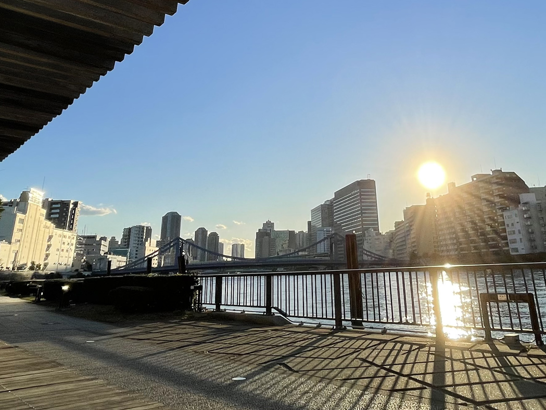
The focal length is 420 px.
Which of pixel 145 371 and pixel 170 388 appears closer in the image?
pixel 170 388

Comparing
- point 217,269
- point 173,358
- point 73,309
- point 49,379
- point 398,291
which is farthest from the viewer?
point 217,269

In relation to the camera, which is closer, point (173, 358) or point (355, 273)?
point (173, 358)

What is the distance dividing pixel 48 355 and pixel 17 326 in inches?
170

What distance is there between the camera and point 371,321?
22.7 ft

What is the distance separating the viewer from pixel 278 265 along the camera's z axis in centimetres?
3498

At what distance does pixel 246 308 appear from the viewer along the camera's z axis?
11304 mm

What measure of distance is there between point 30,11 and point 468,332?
6524mm

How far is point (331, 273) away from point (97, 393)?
13.6 ft

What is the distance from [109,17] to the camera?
3.32 meters

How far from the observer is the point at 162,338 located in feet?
22.2

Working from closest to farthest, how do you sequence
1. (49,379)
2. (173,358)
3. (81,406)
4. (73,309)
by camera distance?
(81,406), (49,379), (173,358), (73,309)

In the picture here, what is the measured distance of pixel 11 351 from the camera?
5810mm

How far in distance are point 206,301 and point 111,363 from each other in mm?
8452

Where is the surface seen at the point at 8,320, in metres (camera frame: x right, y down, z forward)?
(-6.07, 2.72, 10.86)

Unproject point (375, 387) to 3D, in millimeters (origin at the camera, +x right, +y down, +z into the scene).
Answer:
(908, 1538, 3479)

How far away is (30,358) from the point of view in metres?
5.32

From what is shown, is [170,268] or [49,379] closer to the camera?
[49,379]

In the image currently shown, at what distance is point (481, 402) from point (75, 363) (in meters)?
4.20

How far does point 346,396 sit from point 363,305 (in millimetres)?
5710

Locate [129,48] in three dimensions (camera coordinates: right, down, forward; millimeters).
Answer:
(-1145, -1313, 3682)

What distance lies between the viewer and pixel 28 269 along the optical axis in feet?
245

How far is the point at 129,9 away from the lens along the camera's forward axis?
321 centimetres
